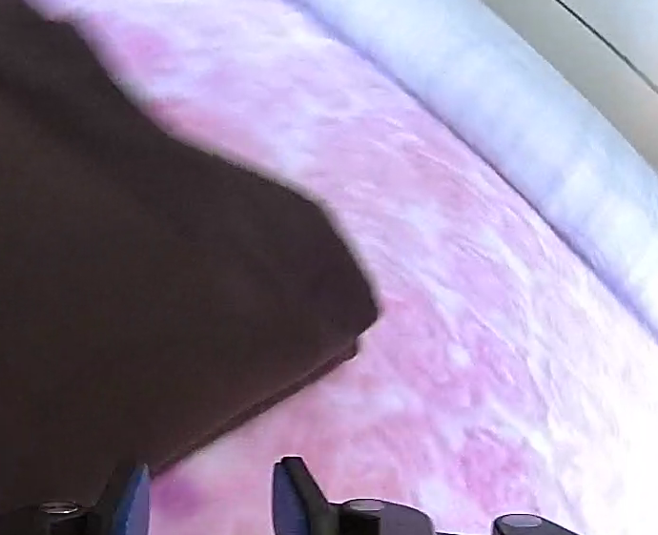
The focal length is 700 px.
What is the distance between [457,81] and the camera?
2.700 feet

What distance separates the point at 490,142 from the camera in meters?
0.82

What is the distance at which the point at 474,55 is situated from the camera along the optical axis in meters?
0.83

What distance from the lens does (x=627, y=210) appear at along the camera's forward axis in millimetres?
797

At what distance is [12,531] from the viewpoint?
3.23 inches

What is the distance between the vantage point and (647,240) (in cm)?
78.6
